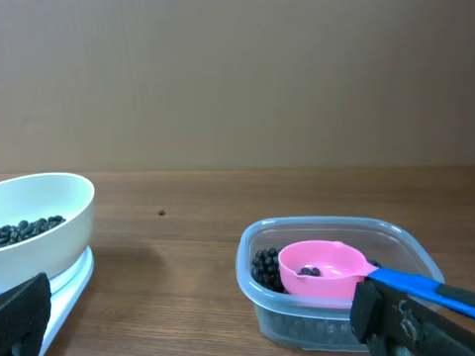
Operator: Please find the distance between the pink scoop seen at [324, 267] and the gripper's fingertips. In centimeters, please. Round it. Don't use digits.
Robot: twenty-five centimetres
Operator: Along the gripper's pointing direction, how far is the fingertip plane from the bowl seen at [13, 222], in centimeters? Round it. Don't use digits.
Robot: twenty-seven centimetres
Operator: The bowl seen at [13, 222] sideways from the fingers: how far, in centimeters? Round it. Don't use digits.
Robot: left: twenty-five centimetres
